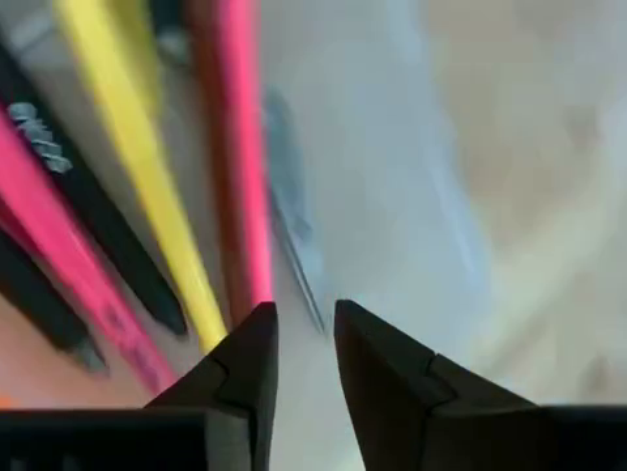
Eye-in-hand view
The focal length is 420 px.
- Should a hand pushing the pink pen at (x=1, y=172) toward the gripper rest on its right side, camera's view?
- no
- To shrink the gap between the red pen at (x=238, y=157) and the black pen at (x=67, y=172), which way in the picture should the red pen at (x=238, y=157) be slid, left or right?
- left
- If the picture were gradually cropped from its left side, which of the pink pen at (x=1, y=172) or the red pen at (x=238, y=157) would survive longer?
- the red pen
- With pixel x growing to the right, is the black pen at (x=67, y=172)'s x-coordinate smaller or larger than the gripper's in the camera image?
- smaller
